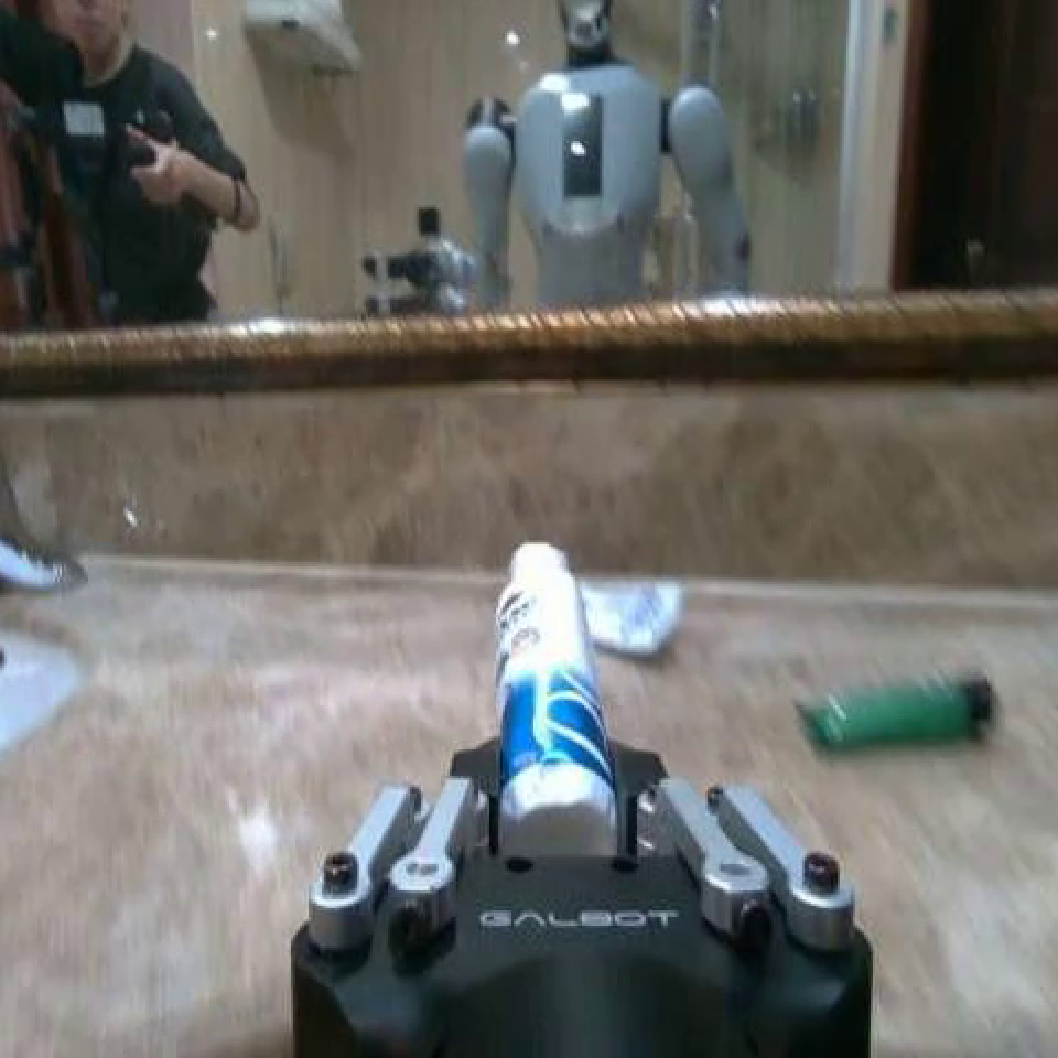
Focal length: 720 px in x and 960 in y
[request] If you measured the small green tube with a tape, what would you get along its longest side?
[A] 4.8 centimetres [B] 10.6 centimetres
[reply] [B] 10.6 centimetres
